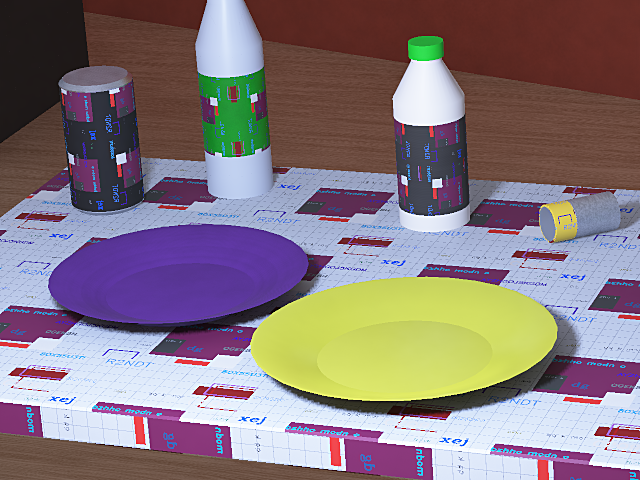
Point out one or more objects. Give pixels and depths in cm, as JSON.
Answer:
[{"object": "battery", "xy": [579, 217], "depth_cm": 211.3}, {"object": "plate", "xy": [403, 338], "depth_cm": 195.0}]

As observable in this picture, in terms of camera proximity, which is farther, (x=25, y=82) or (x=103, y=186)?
(x=25, y=82)

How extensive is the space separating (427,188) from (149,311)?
0.28 meters

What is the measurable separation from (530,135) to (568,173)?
236 mm

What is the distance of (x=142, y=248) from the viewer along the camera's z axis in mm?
2140

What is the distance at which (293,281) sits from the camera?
6.664ft

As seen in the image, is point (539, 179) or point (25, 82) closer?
point (539, 179)

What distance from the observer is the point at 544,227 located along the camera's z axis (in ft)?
6.98

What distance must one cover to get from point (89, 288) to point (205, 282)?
0.313 ft

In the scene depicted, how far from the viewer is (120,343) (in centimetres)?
198.8

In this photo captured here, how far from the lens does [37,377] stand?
1.94 metres

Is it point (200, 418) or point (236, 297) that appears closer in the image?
point (200, 418)

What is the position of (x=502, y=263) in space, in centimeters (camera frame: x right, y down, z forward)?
(15.1, 1.9, 209.0)

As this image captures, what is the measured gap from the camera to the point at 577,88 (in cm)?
520.6

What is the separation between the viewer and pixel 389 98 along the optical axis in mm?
5239

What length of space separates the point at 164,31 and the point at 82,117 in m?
3.61

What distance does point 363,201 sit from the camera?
2.25m

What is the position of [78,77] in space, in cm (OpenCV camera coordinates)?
(-21.4, -14.4, 224.1)
